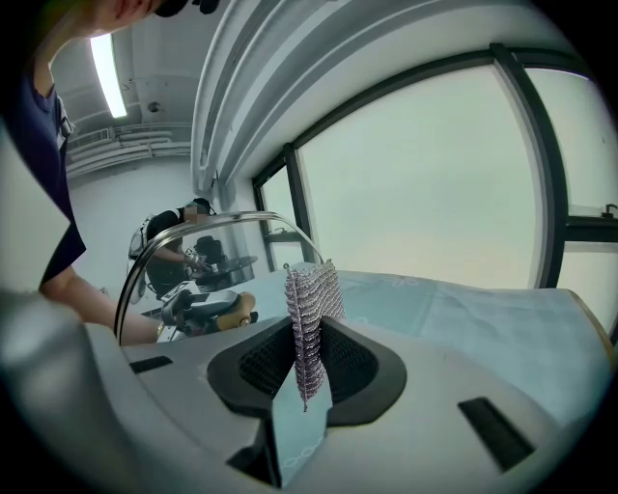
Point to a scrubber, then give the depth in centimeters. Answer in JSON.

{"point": [312, 317], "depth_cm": 9}

